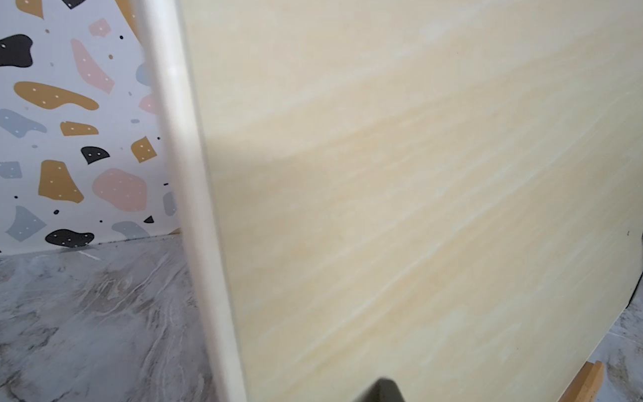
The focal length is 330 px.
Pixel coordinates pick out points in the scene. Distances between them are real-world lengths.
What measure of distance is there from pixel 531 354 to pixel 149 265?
1.223 ft

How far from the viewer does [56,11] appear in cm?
30.0

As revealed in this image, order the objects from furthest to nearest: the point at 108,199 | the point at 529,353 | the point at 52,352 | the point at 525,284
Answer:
the point at 108,199 → the point at 52,352 → the point at 529,353 → the point at 525,284

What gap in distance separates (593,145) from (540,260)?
0.188ft

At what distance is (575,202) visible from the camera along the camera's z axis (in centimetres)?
15.7

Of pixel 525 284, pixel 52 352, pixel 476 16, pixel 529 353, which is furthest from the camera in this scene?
pixel 52 352

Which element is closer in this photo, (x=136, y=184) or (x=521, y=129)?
(x=521, y=129)

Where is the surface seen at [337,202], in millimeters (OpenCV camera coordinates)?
(3, 0, 66)

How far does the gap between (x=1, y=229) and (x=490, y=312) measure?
48.5 cm

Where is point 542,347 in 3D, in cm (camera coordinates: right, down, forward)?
(11.8, 7.3, 17.8)

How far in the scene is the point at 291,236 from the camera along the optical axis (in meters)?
0.061

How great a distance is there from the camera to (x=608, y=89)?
14.8 cm

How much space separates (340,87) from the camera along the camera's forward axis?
61mm

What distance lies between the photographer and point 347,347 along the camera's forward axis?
75 mm

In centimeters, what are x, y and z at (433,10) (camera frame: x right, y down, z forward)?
(2.4, -3.7, 7.2)

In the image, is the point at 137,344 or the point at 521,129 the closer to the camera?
the point at 521,129

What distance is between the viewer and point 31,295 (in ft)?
1.087

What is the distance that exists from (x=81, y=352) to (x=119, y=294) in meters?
0.064

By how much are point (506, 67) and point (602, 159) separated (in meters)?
0.118

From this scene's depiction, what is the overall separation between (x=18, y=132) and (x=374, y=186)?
41.0 cm

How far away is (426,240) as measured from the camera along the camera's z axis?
0.088m

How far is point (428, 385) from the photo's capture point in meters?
0.103

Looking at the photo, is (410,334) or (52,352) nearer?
(410,334)
